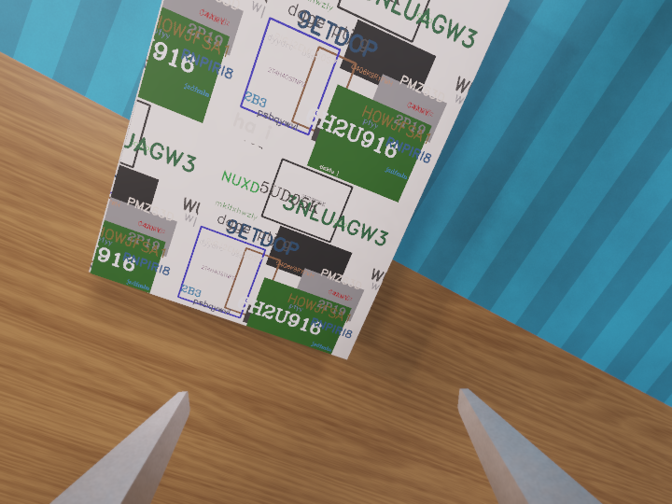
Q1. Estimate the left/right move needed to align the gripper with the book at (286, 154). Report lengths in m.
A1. 0.018m left

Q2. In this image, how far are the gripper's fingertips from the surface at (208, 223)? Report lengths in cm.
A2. Roughly 11.7cm

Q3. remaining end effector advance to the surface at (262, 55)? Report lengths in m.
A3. Roughly 0.098m

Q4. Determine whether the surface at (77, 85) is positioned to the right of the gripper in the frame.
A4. Nope

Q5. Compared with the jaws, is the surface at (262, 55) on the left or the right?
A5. Left

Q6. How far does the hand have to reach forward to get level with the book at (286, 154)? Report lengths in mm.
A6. Roughly 97mm

